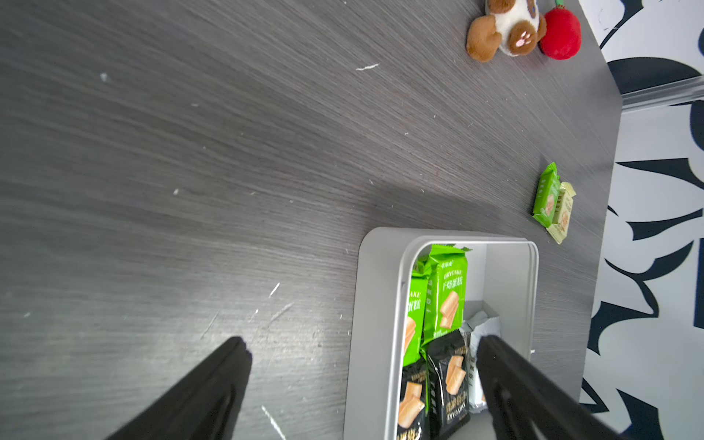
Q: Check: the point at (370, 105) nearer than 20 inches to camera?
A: Yes.
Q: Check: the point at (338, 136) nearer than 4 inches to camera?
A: No.
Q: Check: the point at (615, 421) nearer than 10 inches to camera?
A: No.
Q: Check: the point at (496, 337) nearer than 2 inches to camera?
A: No.
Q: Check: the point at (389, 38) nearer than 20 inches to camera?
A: Yes.
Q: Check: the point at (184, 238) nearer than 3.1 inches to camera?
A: No.
